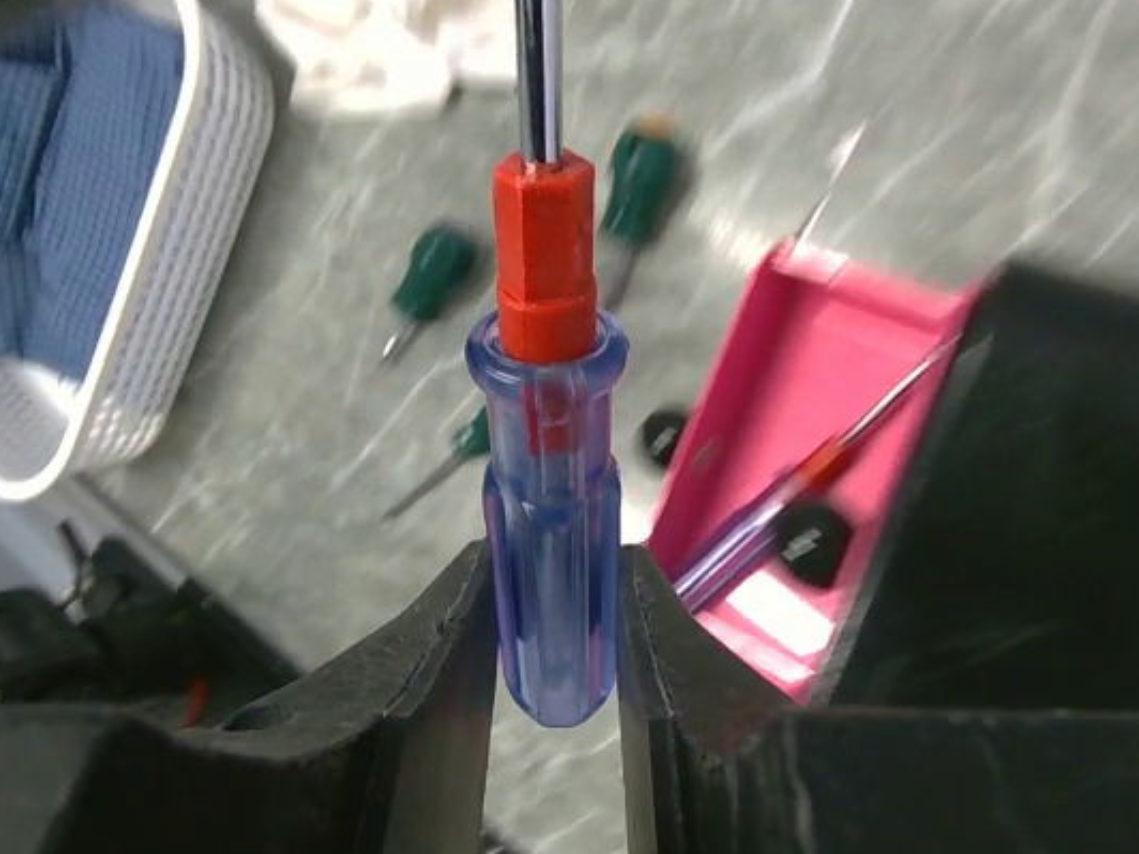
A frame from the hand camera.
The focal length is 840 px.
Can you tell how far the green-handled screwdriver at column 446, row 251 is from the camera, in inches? Roughly 18.1 inches.
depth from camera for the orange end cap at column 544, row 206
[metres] 0.094 metres, roughly.
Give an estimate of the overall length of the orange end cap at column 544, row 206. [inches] Maybe 0.9 inches.
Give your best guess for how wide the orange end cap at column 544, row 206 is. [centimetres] It measures about 1.1 centimetres.
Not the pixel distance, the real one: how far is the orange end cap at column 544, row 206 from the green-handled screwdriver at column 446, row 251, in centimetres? 38.4 centimetres or so.
